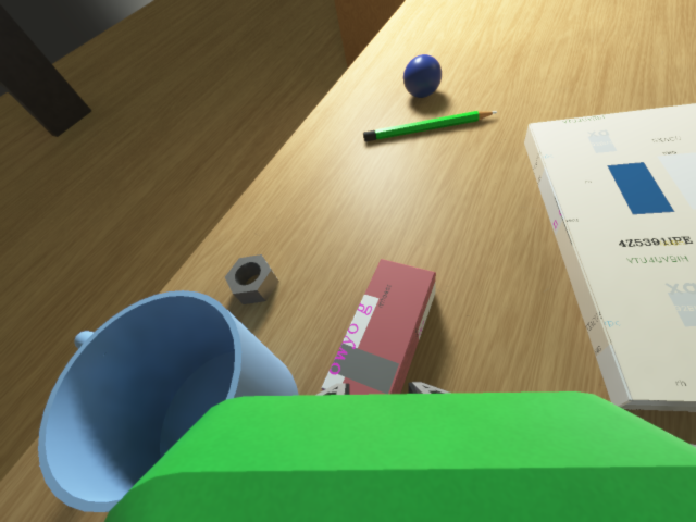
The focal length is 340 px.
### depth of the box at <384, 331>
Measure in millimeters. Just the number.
198

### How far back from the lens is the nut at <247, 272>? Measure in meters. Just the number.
0.269

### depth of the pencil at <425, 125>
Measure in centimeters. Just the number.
33.1

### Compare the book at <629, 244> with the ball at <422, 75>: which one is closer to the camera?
book

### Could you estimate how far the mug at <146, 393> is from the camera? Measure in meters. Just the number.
0.203

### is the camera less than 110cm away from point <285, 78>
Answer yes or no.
No.

